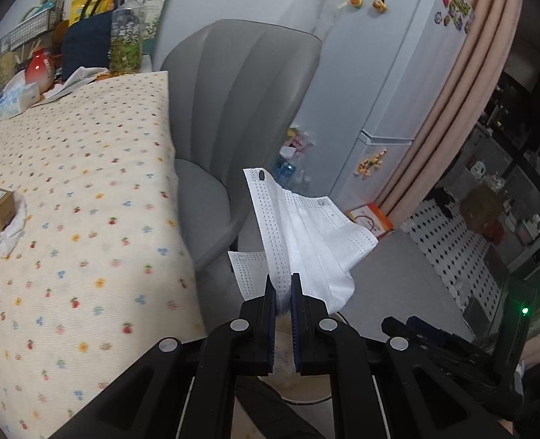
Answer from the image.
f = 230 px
In this picture, how far from the camera is the surface at (440,190), in cm? Leave out the unit. Answer: 197.1
how far away is the surface at (382,137) from the camera in this shot
(in cm) Leave out the unit. Answer: 83.9
Camera-to-surface at (357,198) range, in cm? Leave out the unit. Answer: 117.2
Which has more distance from the camera: the surface at (136,255) or the surface at (218,79)? Answer: surface at (218,79)
What depth would a depth sensor at the camera report for the surface at (266,414), in cm? Leave out the unit. Answer: 22.5
Give me the depth of the surface at (426,297). (in cm) Leave out the unit. Answer: 107.1
what's the real distance the surface at (136,255) to the surface at (440,190)
(in cm) Leave out the unit. Answer: 267.8
